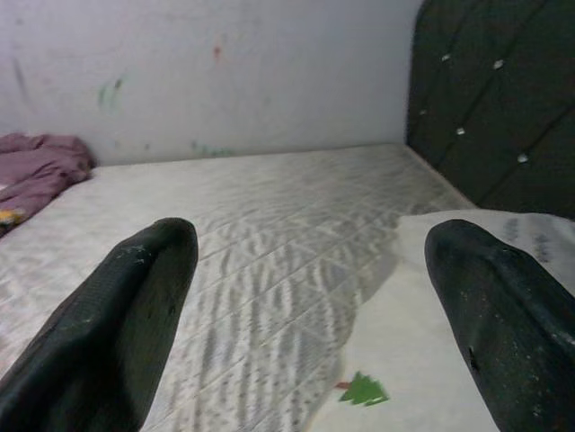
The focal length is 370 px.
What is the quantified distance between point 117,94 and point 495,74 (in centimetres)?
124.4

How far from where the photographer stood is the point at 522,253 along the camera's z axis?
0.243 feet

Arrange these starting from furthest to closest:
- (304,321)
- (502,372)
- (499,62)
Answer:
(499,62)
(304,321)
(502,372)

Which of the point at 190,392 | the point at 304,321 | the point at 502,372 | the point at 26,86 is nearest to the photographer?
the point at 502,372

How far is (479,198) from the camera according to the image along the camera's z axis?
36.76 inches

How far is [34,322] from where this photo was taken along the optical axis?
0.696 m

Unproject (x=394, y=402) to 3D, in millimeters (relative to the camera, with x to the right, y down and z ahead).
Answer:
(102, 181, 356)

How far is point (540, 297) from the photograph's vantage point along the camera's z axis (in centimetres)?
6.3

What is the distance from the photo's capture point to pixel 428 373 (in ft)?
1.208

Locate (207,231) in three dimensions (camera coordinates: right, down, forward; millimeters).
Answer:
(-211, 40, 948)

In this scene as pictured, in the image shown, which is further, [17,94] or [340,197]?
[17,94]

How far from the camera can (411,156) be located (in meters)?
1.309

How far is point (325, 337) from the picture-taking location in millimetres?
616

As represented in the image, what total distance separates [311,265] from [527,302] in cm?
73.5

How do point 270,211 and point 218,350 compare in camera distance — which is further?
point 270,211

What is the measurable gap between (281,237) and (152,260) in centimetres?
83.1

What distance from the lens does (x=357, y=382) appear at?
391mm

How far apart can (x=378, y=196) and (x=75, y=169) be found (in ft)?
3.465

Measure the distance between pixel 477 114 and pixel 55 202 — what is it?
1.273m

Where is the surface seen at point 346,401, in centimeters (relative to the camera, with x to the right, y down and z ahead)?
(5.8, 19.0, 37.5)

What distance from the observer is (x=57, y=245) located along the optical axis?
94.5cm

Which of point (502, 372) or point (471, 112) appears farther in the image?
point (471, 112)

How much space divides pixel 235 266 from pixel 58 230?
0.567 m
